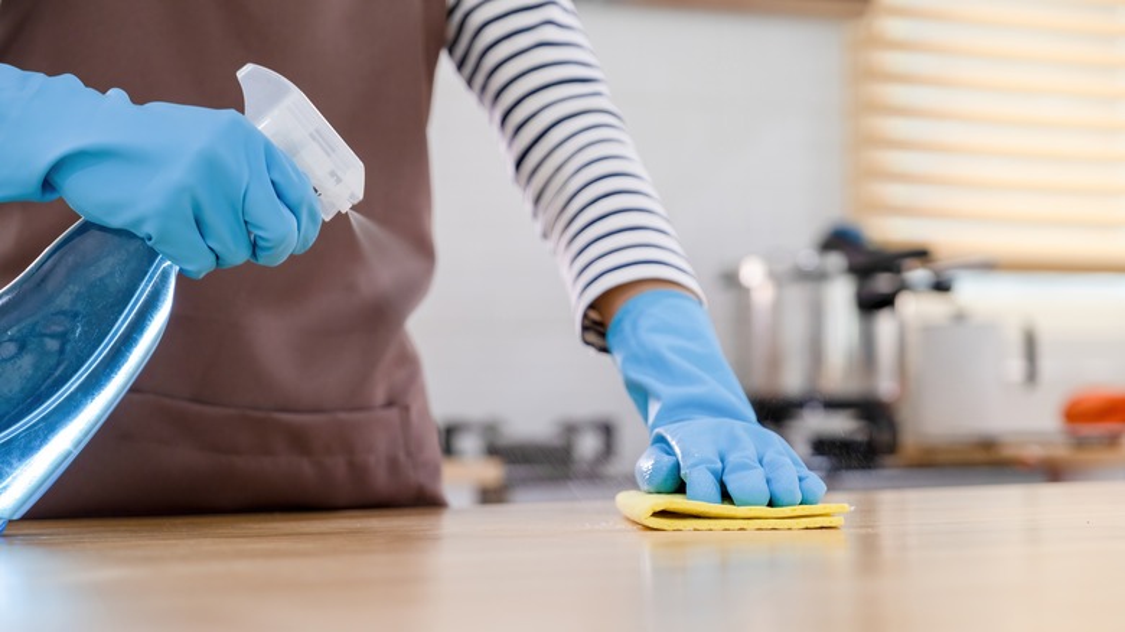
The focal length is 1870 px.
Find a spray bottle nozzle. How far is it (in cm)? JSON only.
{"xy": [303, 137], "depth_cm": 113.9}
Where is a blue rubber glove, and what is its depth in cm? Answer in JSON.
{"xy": [698, 411], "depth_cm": 139.5}
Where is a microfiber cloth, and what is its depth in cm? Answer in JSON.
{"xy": [723, 514], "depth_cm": 117.1}
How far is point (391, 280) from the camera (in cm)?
147.8
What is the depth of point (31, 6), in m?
1.383
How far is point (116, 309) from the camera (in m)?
1.108
